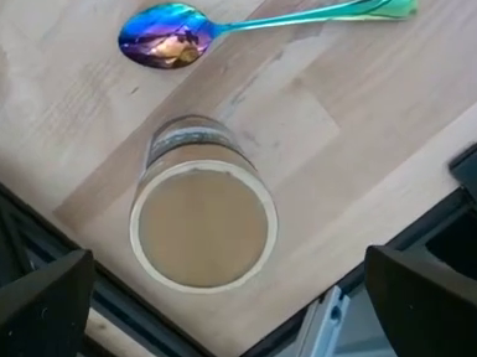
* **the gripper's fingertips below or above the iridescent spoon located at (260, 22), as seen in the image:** Below.
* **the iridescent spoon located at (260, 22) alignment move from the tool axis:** 3.0 centimeters to the right, 6.7 centimeters up.
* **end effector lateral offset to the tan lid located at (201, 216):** 0.6 centimeters to the left.
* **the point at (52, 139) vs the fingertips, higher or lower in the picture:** Higher.
